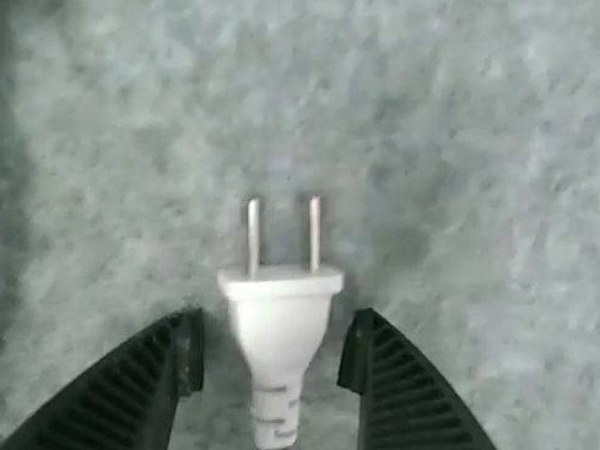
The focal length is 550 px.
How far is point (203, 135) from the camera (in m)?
0.107
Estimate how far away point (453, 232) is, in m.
0.131
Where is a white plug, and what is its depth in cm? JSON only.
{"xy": [277, 304], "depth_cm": 11.4}
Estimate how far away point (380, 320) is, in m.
0.123
